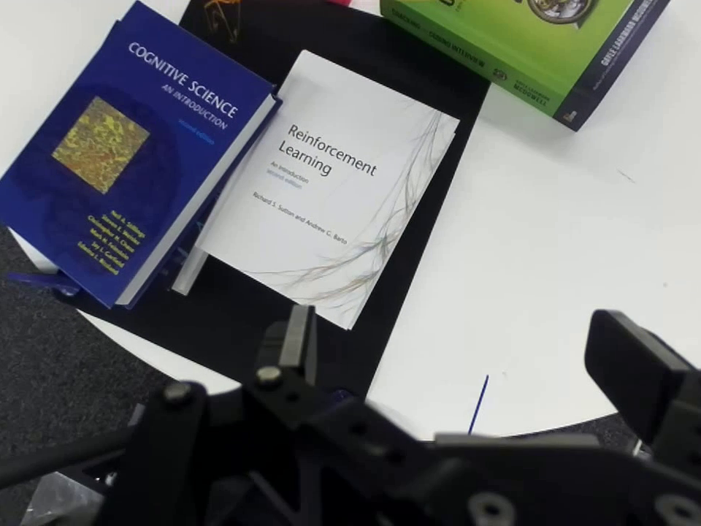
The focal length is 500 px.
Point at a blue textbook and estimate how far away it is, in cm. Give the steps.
Pixel: (101, 194)
Endpoints: (53, 261), (211, 48)
Size in pixels = √((211 − 53)² + (261 − 48)²) = 265 px
Actual size ≈ 25.5 cm
Depth = focal length × actual size / size in pixels = 500 × 25.5 / 265 = 48.1 cm
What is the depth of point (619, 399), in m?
0.14
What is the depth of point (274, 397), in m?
0.11
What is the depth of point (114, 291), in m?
0.46
